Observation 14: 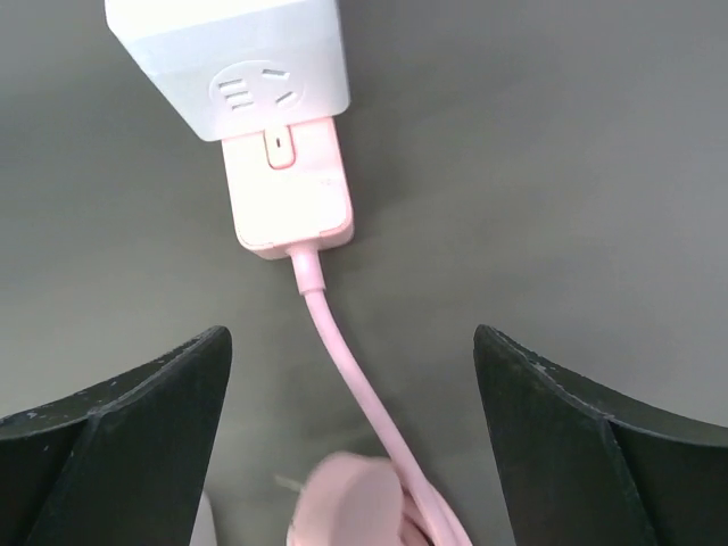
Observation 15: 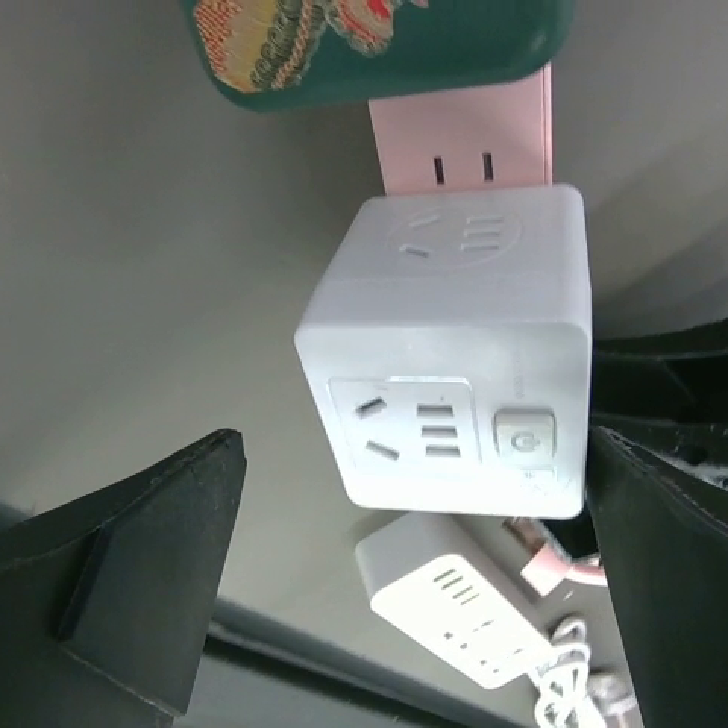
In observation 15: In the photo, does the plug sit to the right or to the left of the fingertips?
Right.
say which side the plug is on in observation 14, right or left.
Left.
